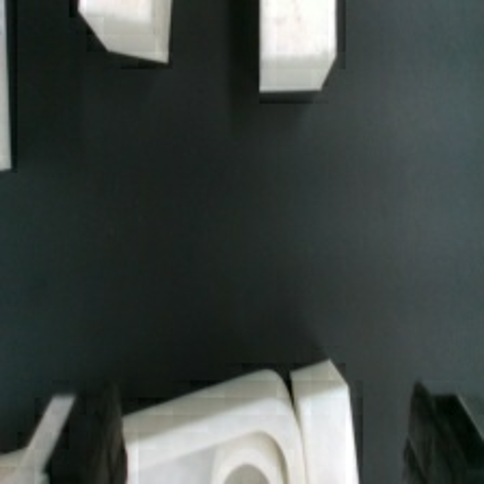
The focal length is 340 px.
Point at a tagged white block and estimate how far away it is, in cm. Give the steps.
Pixel: (299, 37)
Endpoints: (260, 46), (335, 46)
Span in pixels = 335 - 260 = 75 px
True span ≈ 3.1 cm
Depth = focal length × true span / span in pixels = 340 × 3.1 / 75 = 14.1 cm
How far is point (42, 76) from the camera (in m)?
0.172
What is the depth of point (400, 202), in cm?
17.0
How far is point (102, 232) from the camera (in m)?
0.172
